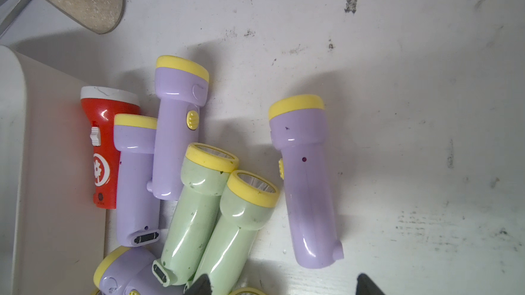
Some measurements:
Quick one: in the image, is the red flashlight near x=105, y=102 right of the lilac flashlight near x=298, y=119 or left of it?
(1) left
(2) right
1
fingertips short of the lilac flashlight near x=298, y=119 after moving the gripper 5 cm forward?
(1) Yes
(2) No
1
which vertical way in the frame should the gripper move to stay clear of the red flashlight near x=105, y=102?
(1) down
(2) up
1
